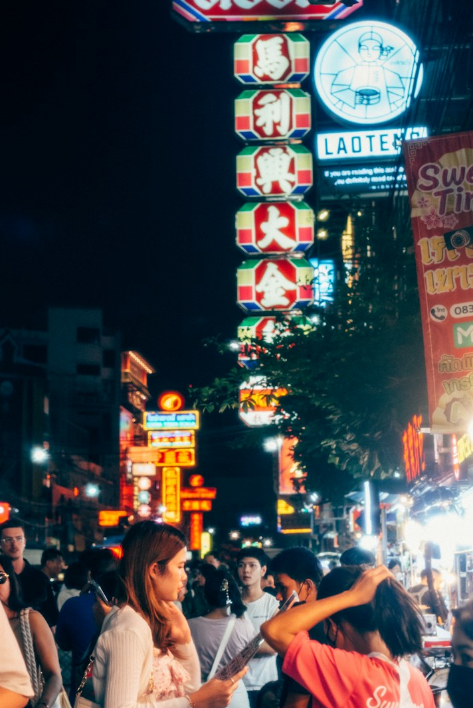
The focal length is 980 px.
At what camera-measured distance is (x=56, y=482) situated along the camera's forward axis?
7372cm

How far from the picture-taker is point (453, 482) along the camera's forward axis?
10.3 meters

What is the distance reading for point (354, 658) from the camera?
3390 millimetres

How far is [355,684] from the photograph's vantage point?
132 inches

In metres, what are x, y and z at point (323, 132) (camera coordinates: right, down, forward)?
(1.87, -4.74, 21.13)

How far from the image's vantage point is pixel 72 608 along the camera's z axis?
7988mm

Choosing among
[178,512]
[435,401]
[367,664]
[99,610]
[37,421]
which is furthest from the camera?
[37,421]

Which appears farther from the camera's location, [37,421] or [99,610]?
[37,421]

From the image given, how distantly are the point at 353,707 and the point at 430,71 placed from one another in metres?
18.0

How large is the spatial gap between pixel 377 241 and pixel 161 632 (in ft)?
31.4

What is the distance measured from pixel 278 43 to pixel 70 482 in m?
59.4

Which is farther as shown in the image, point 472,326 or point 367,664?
point 472,326

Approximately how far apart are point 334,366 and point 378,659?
31.6ft

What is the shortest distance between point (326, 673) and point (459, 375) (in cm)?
553

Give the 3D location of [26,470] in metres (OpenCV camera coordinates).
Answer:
(-13.72, 7.63, 63.73)

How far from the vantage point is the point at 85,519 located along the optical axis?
72875 millimetres

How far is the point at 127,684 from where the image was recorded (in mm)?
3915

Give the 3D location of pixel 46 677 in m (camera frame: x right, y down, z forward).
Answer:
(-1.20, 2.05, 6.13)

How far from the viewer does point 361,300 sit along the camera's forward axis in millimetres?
12968

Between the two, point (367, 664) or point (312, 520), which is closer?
point (367, 664)

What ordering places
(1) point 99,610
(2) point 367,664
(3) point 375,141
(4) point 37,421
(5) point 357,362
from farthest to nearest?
(4) point 37,421 > (3) point 375,141 > (5) point 357,362 > (1) point 99,610 > (2) point 367,664

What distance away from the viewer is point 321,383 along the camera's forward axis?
13.4m

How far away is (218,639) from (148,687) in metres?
3.51
